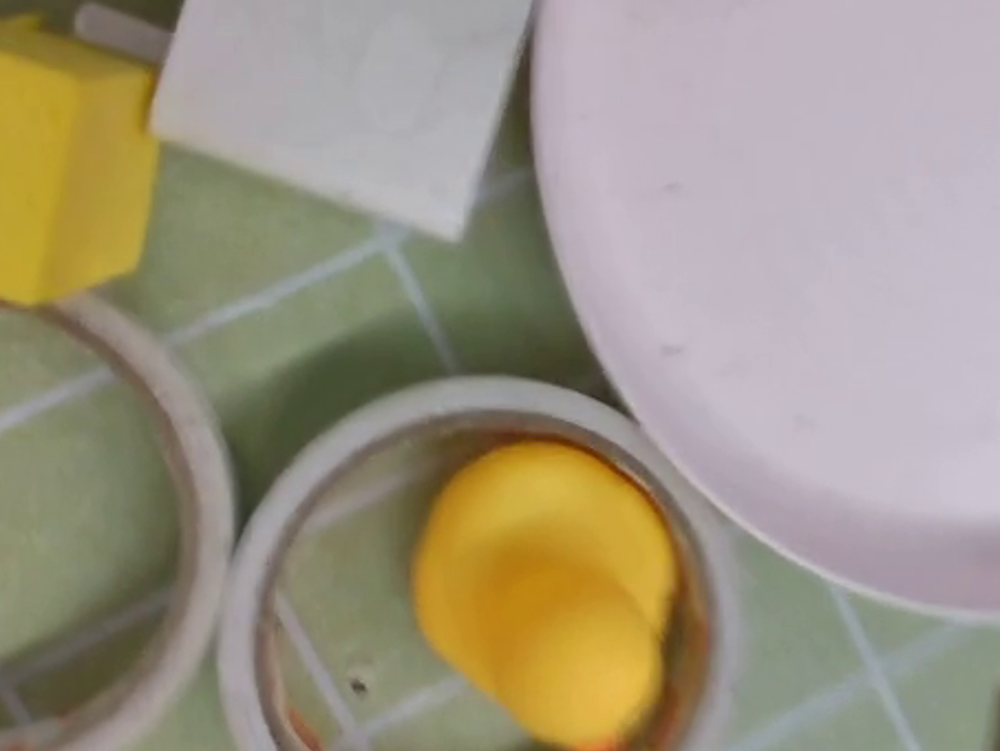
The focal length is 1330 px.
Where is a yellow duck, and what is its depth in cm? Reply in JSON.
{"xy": [544, 590], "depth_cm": 24.5}
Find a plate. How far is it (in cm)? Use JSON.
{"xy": [961, 224], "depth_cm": 28.8}
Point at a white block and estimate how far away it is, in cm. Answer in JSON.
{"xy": [347, 60], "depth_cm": 24.6}
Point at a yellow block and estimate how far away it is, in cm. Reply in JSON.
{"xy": [47, 160], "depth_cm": 21.0}
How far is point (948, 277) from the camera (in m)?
0.288
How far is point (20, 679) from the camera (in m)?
0.254
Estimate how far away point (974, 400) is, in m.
0.293
